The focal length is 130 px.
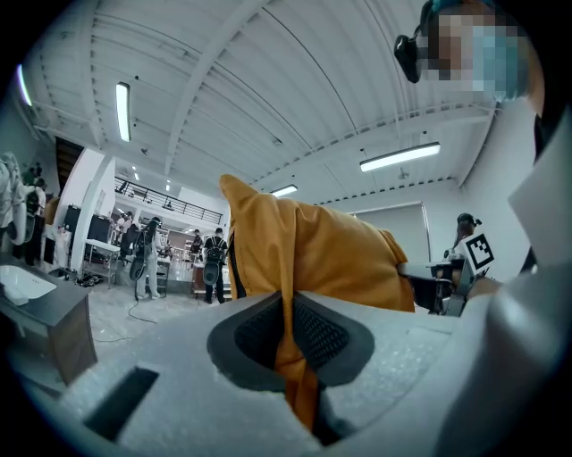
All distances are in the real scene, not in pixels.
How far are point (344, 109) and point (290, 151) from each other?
3.515 ft

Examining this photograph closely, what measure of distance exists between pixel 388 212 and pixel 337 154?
2.28 metres

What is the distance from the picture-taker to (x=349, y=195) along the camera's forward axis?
337.9 cm

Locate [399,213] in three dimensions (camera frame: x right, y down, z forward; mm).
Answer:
(2853, -280, 2808)

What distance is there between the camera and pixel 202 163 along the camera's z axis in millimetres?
2496

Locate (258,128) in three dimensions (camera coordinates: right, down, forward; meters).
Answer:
(-0.409, -1.411, 1.713)

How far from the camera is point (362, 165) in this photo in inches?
68.85

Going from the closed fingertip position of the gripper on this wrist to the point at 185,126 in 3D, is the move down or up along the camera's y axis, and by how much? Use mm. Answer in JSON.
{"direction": "up", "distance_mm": 1618}

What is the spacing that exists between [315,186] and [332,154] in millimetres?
1253

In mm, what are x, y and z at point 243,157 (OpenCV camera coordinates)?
(-816, -1280, 2335)

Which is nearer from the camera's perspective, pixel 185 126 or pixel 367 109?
pixel 367 109

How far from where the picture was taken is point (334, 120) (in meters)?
1.48

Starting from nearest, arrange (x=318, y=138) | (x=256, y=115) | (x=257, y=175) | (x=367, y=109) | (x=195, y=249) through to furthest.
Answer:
(x=367, y=109), (x=256, y=115), (x=318, y=138), (x=257, y=175), (x=195, y=249)

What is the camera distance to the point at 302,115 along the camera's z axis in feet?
4.82

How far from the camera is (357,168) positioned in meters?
2.31

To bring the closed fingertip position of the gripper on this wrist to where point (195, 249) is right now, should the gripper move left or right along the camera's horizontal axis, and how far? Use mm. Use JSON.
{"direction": "left", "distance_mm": 3223}

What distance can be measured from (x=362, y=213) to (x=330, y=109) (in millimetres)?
2886

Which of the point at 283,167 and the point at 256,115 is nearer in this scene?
the point at 256,115

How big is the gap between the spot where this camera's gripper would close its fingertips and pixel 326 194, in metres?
3.62

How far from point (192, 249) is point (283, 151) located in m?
4.41

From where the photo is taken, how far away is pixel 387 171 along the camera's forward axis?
2243 millimetres

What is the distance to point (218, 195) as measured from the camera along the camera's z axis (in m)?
3.52

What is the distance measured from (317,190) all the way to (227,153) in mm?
2242

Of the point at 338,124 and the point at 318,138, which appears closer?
the point at 338,124

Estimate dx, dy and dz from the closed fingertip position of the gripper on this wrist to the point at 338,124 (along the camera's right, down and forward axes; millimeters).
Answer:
(695, -1426, 1412)

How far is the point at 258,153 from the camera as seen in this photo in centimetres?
220.6

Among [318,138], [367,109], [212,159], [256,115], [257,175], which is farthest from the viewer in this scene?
[257,175]
